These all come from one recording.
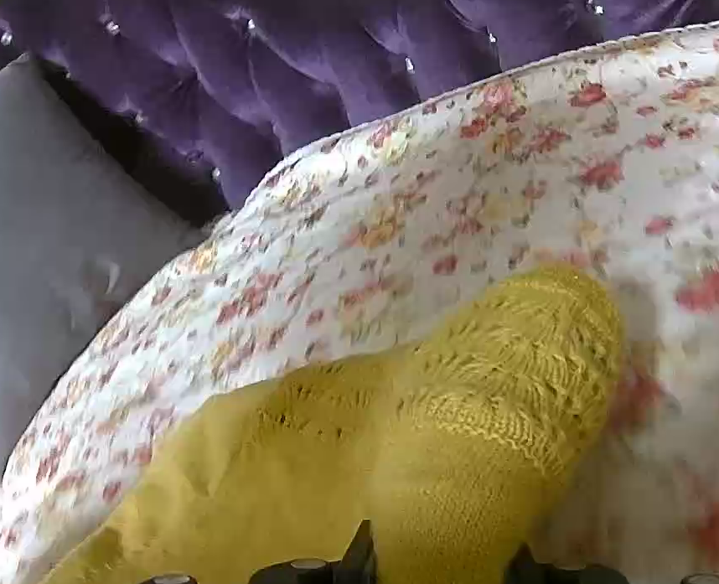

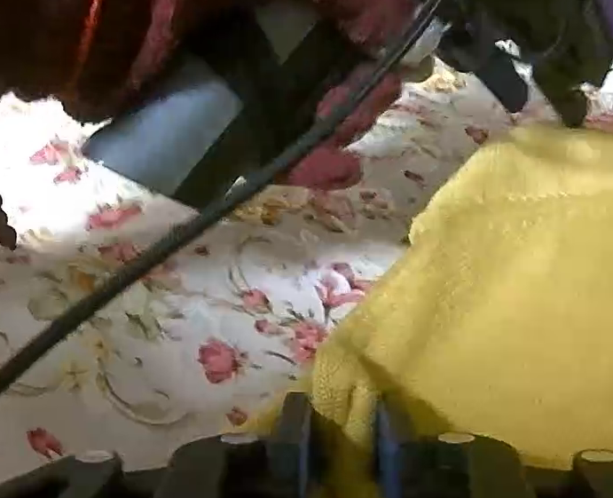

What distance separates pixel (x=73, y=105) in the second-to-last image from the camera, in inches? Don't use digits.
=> twenty-eight inches
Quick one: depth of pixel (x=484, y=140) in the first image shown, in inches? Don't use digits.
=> sixteen inches
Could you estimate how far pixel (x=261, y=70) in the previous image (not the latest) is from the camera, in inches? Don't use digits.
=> twenty-five inches
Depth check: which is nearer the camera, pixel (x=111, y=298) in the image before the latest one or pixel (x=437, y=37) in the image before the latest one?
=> pixel (x=437, y=37) in the image before the latest one
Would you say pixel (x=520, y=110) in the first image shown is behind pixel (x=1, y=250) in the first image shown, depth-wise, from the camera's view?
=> no
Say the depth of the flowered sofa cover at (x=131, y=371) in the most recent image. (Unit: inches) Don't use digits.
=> seven inches
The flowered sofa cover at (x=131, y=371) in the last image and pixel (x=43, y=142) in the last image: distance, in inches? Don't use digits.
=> eight inches
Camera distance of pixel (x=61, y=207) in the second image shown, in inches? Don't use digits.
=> eleven inches
